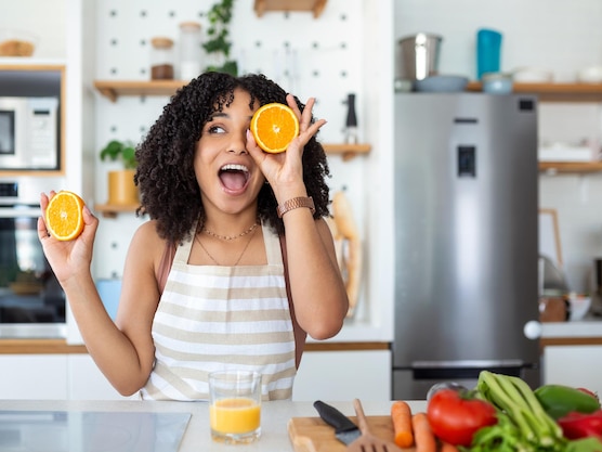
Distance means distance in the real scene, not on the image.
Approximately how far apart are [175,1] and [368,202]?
1.37 metres

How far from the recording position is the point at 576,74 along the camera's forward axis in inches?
140

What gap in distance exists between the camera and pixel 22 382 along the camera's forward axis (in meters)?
2.70

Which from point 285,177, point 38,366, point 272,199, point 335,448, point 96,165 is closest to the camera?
point 335,448

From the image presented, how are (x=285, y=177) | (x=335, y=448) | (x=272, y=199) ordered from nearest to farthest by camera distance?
1. (x=335, y=448)
2. (x=285, y=177)
3. (x=272, y=199)

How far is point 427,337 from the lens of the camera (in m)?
2.83

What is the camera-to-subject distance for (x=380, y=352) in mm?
2808

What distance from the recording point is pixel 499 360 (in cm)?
287

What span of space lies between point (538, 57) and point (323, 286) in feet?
9.09

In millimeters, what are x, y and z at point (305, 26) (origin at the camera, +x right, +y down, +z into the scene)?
(24, -990, 3324)

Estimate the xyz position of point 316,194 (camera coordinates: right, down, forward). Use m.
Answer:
(0.04, -0.08, 1.60)

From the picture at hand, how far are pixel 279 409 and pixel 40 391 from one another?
1792 millimetres

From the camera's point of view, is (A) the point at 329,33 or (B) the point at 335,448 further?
(A) the point at 329,33

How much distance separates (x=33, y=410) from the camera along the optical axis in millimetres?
1255

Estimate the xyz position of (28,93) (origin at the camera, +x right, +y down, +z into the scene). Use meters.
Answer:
(-1.17, -0.57, 2.86)

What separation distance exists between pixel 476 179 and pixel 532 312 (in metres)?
0.62

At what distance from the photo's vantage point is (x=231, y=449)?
1020mm

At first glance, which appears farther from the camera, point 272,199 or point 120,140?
point 120,140

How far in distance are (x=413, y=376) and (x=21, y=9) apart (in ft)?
8.29

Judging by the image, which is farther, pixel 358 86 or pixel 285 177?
pixel 358 86

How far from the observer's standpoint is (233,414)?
103 centimetres

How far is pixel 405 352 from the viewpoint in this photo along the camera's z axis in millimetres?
2818

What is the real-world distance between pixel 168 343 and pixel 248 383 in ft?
1.32
